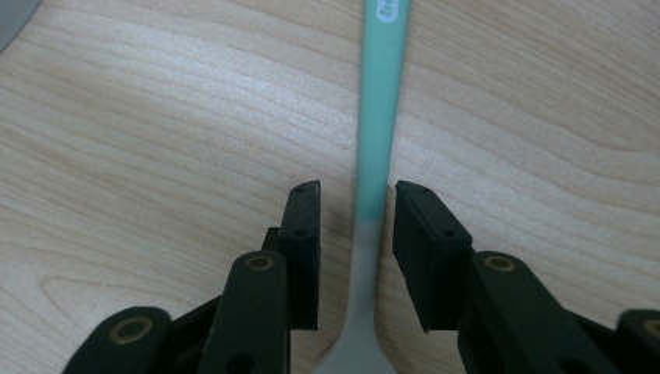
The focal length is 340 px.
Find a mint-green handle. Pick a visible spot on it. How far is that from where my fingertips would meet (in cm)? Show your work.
Where the fingertips would meet: pixel (355, 212), depth: about 11.2 cm
Mint-green handle: pixel (386, 19), depth: about 10.8 cm
Ahead = object depth - fingertip depth = 10.8 - 11.2 = -0.4 cm
Right of the fingertips: about 1.0 cm
Down from the fingertips: about -6.2 cm
Straight-line distance = sqrt(ahead^2 + right^2 + down^2) = sqrt((-0.4)^2 + 1.0^2 + (-6.2)^2) = 6.3 cm
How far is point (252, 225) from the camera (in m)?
0.116
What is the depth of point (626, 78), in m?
0.113
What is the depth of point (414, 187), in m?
0.095
